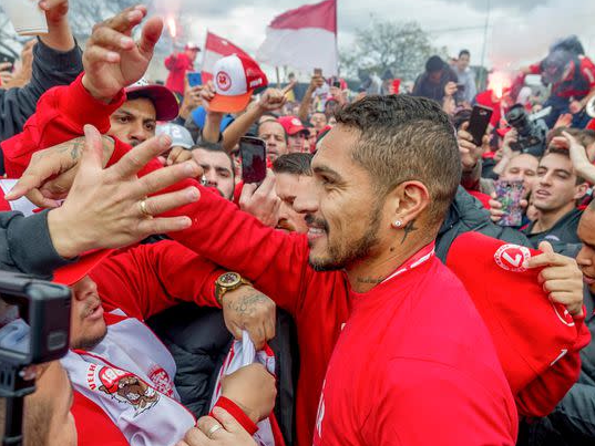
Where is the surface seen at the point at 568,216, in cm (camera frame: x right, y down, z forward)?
(218, -5, 373)

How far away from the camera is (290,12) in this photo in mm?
9590

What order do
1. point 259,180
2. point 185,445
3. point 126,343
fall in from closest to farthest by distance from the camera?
point 185,445
point 126,343
point 259,180

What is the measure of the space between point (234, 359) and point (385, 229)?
0.84m

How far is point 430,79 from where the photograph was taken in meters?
11.8

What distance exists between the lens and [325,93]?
1553 centimetres

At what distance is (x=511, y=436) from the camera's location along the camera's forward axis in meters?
1.24

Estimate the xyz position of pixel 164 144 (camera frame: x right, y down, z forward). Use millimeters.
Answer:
(-328, -195, 1240)

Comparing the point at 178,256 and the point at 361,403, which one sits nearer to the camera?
the point at 361,403

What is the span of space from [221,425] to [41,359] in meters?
1.06

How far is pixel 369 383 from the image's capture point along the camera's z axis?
1.28m

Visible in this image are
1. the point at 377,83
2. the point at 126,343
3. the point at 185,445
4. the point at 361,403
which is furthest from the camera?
the point at 377,83

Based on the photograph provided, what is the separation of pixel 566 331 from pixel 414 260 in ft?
1.80

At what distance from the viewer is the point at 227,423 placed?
1.56 metres

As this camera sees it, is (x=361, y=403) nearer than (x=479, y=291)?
Yes

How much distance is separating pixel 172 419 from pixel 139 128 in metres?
2.23

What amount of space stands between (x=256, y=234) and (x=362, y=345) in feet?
2.88

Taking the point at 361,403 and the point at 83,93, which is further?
the point at 83,93

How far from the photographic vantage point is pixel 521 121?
18.0ft

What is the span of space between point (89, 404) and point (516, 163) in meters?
4.38

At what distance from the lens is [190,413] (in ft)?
6.28

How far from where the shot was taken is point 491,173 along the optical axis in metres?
7.07

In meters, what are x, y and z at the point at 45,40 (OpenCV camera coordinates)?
(-1.19, -0.87, 2.44)
